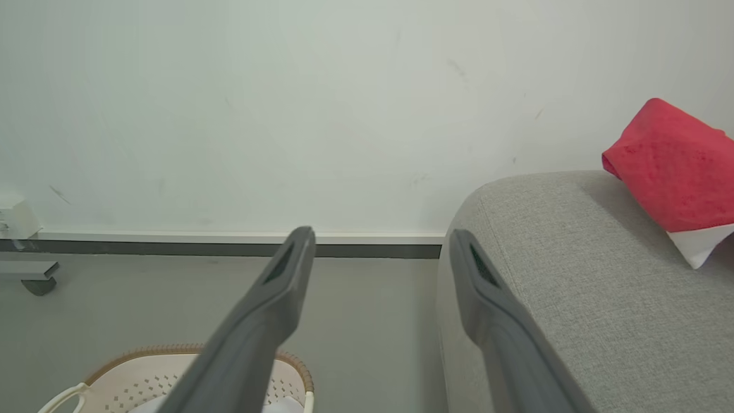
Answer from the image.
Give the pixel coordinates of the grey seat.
(x=606, y=301)
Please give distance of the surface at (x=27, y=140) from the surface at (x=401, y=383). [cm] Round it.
94 centimeters
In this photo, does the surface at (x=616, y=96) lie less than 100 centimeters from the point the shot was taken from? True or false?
true
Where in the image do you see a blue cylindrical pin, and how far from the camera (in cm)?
not in frame
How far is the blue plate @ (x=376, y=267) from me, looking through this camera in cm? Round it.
not in frame
